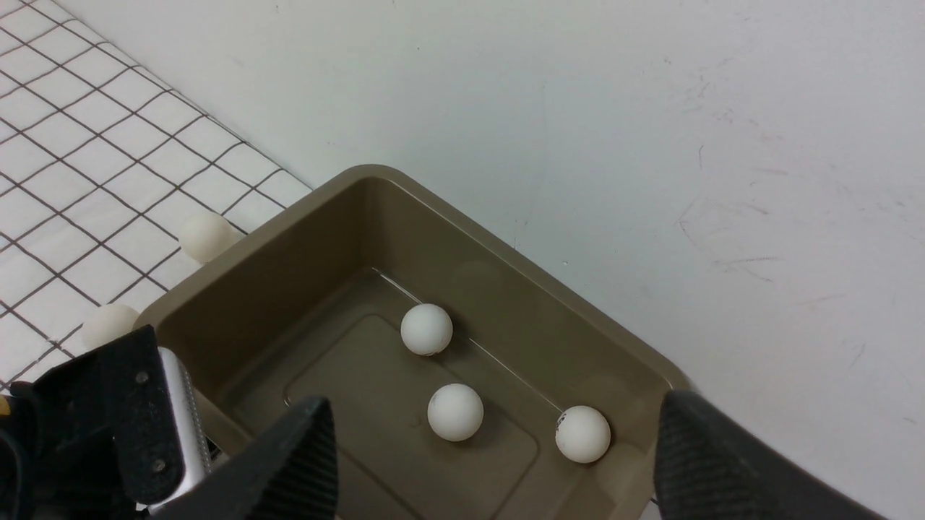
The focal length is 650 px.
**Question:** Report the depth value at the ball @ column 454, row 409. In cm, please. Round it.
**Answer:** Roughly 46 cm.

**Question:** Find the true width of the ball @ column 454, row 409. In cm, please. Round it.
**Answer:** About 4 cm across.

